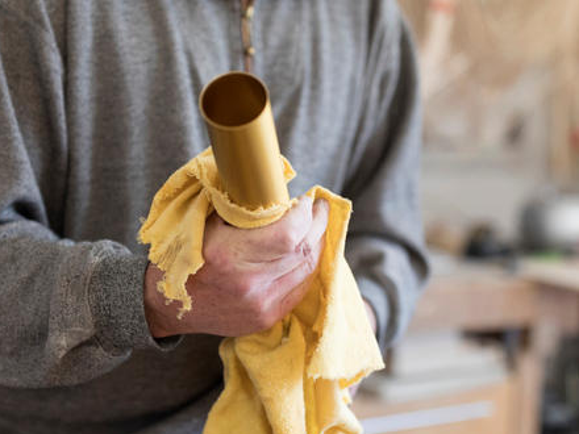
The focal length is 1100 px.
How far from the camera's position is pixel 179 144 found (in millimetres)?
1027

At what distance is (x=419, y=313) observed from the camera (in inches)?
90.3

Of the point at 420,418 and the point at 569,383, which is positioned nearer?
the point at 420,418

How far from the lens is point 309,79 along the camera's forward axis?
3.65ft

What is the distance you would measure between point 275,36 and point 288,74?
0.04 meters

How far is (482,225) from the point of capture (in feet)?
9.10

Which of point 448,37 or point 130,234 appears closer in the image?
point 130,234

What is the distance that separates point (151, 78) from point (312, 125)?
0.60ft

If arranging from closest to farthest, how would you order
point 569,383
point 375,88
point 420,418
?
1. point 375,88
2. point 420,418
3. point 569,383

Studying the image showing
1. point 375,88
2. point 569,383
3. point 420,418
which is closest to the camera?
point 375,88

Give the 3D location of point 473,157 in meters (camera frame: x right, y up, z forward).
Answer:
(0.53, 0.17, 3.19)

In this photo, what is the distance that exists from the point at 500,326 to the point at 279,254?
1811mm

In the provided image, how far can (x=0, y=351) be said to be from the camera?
0.88 m

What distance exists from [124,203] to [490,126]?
231cm

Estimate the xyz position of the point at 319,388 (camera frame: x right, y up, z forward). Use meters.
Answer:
(0.02, -0.13, 0.86)

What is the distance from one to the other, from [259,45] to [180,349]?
12.3 inches

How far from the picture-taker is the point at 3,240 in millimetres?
880

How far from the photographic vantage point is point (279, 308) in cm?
80

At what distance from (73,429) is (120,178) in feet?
0.79

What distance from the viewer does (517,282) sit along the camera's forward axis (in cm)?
246

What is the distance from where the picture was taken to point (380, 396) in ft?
7.33

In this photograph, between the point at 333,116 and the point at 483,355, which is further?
the point at 483,355

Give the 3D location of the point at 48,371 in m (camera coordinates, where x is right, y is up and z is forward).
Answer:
(-0.19, -0.12, 0.85)
